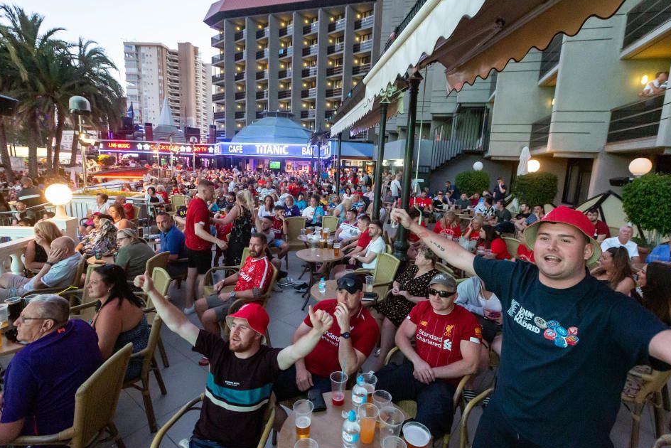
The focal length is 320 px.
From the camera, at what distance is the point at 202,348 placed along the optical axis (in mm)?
2105

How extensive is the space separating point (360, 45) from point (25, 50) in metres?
30.3

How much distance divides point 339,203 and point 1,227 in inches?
284

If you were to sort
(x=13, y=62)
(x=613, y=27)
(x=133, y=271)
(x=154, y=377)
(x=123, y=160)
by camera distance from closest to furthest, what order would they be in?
(x=154, y=377) < (x=133, y=271) < (x=613, y=27) < (x=13, y=62) < (x=123, y=160)

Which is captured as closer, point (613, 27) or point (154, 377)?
point (154, 377)

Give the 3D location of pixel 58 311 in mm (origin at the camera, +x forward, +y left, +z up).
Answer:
(2017, 1729, -549)

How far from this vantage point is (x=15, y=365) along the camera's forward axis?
5.88 feet

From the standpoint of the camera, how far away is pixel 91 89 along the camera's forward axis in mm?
17745

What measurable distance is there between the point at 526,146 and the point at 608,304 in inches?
637

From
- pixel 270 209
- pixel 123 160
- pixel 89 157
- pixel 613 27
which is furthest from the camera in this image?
pixel 123 160

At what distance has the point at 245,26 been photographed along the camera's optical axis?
138ft

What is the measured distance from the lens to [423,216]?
959cm

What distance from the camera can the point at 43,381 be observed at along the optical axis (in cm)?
184

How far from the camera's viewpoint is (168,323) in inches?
85.5

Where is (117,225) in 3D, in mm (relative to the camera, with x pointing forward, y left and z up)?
(5589, 3770, -20)

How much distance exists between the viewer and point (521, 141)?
15.3 meters

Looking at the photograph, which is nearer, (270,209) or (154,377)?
(154,377)

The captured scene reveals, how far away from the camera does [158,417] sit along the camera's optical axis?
110 inches

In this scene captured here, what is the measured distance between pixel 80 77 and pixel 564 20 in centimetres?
2287

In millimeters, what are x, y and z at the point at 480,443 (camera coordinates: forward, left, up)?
(1713, -777, -1177)

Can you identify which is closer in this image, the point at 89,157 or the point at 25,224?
the point at 25,224

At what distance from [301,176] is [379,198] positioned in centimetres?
1660

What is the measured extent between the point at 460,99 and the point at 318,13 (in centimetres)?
2879
